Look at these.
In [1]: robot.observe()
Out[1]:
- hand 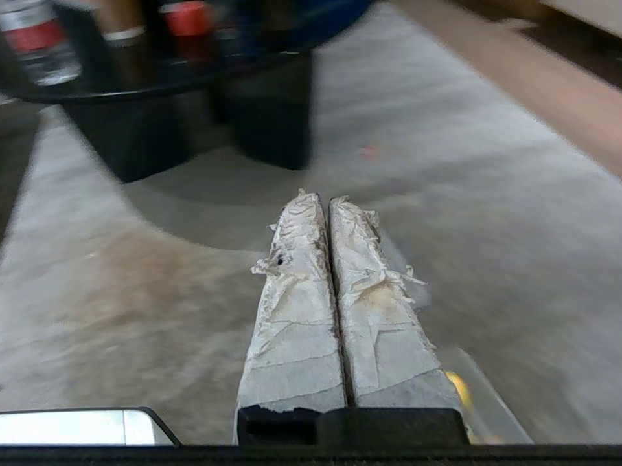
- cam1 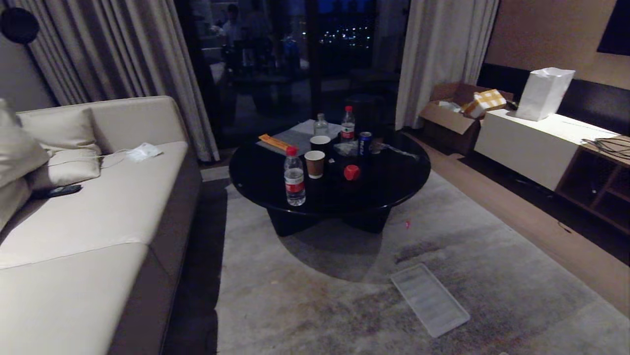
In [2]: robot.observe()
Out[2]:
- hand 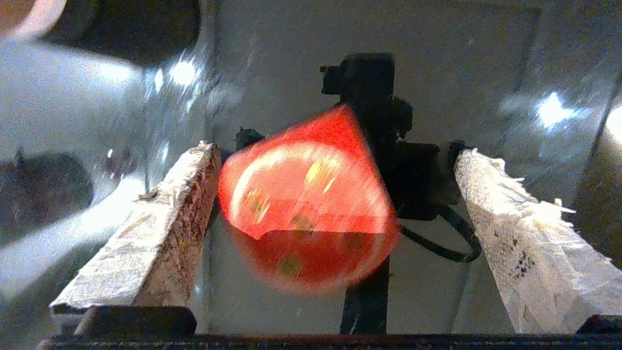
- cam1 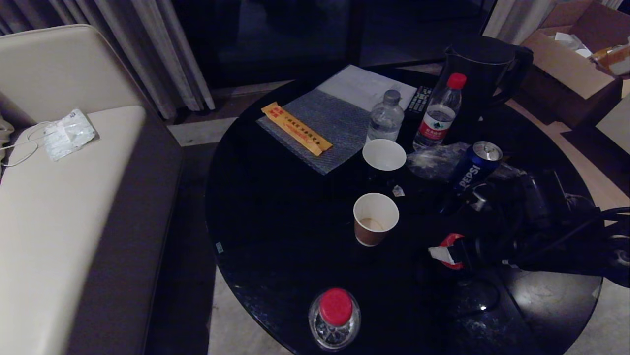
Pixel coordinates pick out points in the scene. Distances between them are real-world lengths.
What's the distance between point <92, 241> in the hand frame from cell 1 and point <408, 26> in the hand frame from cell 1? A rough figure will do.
1.47 meters.
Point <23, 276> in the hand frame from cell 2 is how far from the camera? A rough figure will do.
0.19 meters.
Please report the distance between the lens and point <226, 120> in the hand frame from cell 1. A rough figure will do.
1.35 meters.
